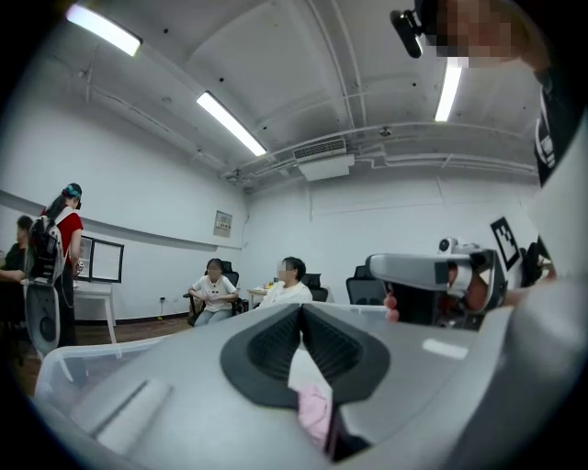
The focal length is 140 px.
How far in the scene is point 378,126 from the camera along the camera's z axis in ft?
4.557

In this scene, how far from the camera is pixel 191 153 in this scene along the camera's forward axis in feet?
6.651

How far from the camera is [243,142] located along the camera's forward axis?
165.8 centimetres

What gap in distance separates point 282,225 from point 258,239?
2.200ft

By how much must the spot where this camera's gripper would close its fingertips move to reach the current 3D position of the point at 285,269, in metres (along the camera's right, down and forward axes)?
(-0.108, 0.259, 1.085)

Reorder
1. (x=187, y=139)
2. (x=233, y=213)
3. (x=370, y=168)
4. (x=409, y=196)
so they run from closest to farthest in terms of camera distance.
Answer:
(x=187, y=139) → (x=409, y=196) → (x=370, y=168) → (x=233, y=213)

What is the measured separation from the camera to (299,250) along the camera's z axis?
8.817ft

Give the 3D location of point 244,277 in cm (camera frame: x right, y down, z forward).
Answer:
(-121.2, 102.0, 303.9)

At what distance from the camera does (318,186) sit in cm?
279.5

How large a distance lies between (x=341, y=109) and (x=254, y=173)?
203.0 centimetres

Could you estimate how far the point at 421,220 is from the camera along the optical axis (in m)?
1.909

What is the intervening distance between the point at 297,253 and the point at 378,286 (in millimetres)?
1620

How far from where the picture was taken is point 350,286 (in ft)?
4.842

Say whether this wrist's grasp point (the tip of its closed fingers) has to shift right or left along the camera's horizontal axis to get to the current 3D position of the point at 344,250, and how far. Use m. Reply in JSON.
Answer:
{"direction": "right", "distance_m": 0.839}

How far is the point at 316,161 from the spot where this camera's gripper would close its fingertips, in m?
2.407

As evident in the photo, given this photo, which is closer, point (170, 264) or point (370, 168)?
point (170, 264)

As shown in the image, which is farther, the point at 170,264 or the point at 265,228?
the point at 265,228

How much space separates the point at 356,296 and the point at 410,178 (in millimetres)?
2387

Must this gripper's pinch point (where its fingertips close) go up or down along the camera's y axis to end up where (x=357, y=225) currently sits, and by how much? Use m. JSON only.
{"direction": "up", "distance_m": 0.215}

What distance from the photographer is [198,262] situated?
229.9cm

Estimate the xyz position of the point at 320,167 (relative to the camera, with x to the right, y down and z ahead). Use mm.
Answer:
(408, -1162, 2237)

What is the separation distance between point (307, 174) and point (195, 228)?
7.652 ft

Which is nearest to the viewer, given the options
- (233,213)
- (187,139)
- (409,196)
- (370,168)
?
(187,139)

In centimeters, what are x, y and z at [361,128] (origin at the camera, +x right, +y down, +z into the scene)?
(88.4, -144.1, 150.8)

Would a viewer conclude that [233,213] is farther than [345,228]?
Yes

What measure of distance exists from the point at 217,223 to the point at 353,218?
8.924 feet

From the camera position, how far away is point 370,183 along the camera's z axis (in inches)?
93.59
